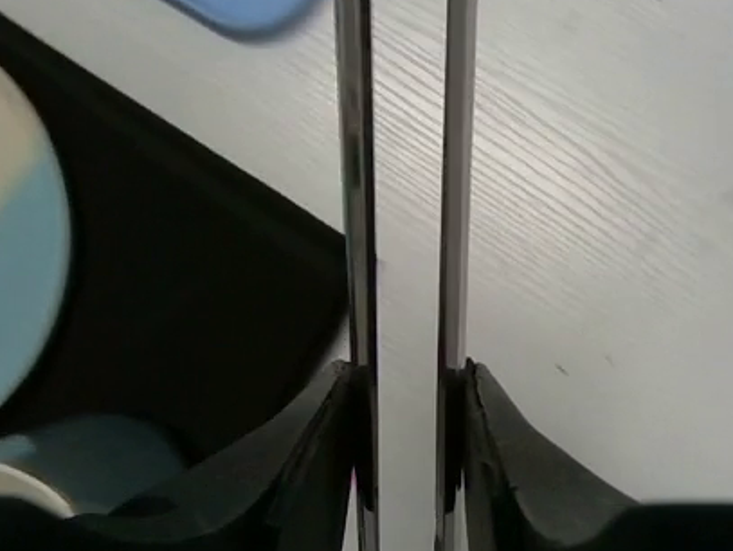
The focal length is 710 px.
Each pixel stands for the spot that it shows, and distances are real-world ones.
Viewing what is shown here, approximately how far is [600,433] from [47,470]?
0.221 meters

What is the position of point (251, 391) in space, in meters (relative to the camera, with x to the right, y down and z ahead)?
(-0.052, 0.053, 0.325)

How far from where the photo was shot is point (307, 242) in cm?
31.9

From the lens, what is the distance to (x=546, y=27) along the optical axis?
1.036 feet

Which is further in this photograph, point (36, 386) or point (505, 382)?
point (36, 386)

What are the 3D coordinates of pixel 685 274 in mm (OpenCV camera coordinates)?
(143, -1, 303)

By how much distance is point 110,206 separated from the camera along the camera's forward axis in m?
0.338

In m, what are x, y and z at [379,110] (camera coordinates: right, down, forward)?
(0.006, -0.076, 0.329)

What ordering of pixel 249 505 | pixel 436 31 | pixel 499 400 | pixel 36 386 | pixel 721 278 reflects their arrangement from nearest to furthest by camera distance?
1. pixel 249 505
2. pixel 499 400
3. pixel 721 278
4. pixel 436 31
5. pixel 36 386

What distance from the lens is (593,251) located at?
0.311m

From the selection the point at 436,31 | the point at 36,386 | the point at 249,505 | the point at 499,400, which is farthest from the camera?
the point at 36,386

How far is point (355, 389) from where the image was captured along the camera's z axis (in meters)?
0.133

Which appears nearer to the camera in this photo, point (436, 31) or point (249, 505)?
point (249, 505)

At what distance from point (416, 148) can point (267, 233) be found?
0.256 feet

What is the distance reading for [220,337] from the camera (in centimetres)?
32.7

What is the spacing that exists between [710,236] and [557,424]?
10.9 cm

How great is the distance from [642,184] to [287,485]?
267 mm

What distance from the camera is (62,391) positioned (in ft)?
1.126

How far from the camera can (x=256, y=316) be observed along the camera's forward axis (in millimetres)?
324

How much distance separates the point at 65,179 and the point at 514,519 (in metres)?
0.319

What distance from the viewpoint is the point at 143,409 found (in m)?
0.335

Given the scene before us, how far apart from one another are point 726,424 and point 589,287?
8.7 cm

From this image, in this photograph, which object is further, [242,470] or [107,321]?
[107,321]
